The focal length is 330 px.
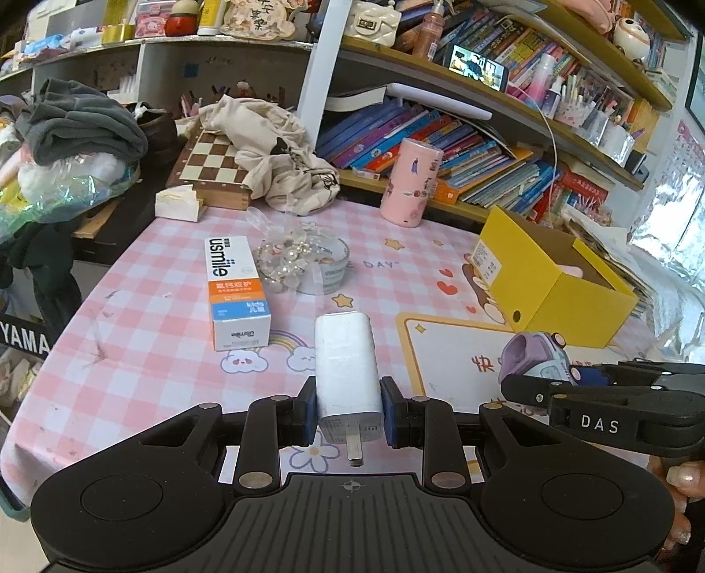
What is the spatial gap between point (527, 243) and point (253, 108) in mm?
517

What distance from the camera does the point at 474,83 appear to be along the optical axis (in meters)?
0.524

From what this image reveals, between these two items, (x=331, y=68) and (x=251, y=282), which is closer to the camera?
(x=251, y=282)

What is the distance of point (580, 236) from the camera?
0.656 metres

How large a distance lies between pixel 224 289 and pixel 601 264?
0.638 metres

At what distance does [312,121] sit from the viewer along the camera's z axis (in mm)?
550

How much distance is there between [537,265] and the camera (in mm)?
403

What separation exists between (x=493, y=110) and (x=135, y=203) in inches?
32.34

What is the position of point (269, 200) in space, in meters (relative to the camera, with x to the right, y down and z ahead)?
(-0.146, -0.181, 0.540)

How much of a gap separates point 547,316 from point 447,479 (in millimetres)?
425

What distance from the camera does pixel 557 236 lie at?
56.5 centimetres

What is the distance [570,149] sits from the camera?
68.5cm

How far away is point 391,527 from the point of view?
0.048 meters

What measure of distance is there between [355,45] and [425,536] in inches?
26.71

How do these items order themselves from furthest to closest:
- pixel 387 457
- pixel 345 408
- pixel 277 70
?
pixel 277 70 → pixel 387 457 → pixel 345 408

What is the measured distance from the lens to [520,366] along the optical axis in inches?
7.84

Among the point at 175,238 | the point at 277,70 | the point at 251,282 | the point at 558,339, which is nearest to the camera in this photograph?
the point at 558,339

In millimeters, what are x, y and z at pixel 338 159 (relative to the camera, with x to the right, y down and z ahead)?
(-35, -323, 685)

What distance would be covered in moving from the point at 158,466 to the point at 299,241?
0.337 meters

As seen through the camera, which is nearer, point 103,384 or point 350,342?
point 350,342

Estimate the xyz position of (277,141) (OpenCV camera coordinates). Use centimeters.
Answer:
(-12.8, -27.4, 49.4)

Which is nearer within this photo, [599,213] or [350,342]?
[350,342]

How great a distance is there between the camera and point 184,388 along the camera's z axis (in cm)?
24.6
